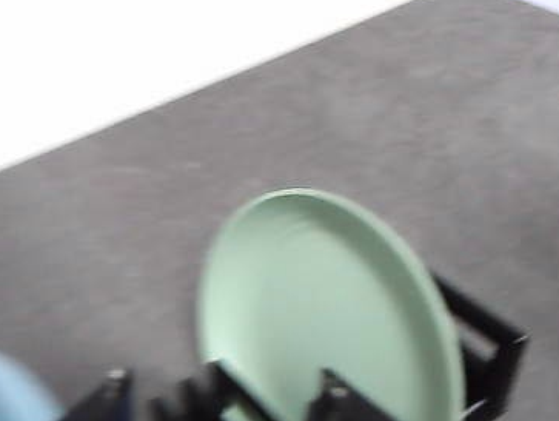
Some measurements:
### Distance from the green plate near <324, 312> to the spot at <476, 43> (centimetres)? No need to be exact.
Best guess: 57 centimeters.

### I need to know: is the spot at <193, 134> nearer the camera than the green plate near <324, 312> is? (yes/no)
no

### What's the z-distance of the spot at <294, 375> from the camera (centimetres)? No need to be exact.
It's roughly 45 centimeters from the lens.

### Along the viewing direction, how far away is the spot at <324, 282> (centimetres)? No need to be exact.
It's 44 centimeters away.

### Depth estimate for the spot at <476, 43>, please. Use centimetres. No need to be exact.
Estimated at 90 centimeters.

